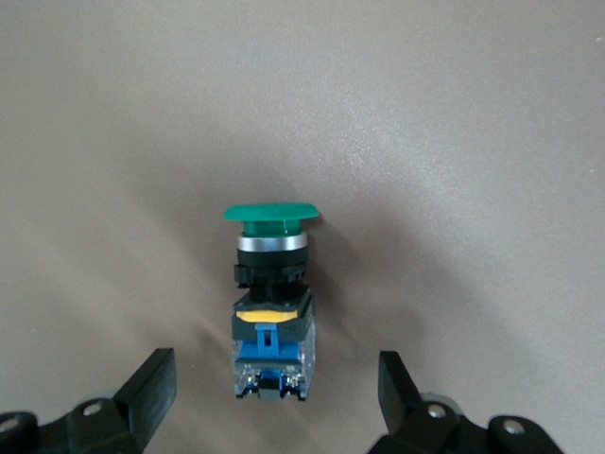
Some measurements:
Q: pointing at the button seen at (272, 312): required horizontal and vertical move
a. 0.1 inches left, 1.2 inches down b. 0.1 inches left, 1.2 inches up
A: b
